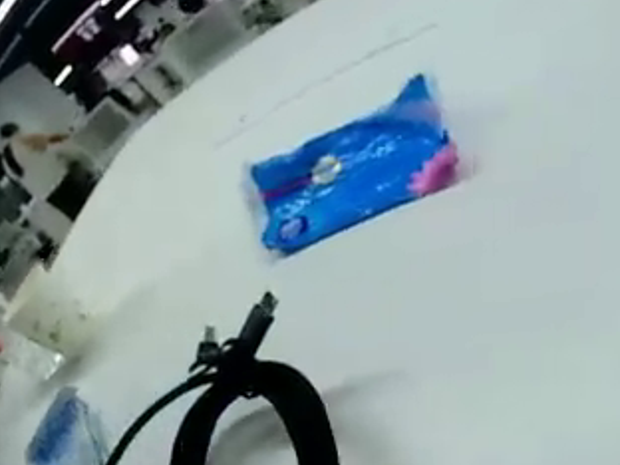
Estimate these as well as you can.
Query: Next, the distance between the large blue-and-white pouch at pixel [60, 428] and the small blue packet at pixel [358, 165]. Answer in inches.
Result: They're about 11.0 inches apart.
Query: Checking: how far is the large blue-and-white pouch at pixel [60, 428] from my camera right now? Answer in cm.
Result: Looks like 24.9 centimetres.
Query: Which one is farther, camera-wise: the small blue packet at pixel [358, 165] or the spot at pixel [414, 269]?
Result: Farther: the small blue packet at pixel [358, 165]
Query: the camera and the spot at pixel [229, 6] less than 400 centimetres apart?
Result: Yep
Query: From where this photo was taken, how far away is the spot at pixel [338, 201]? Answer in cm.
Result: Depth: 25.0 centimetres.
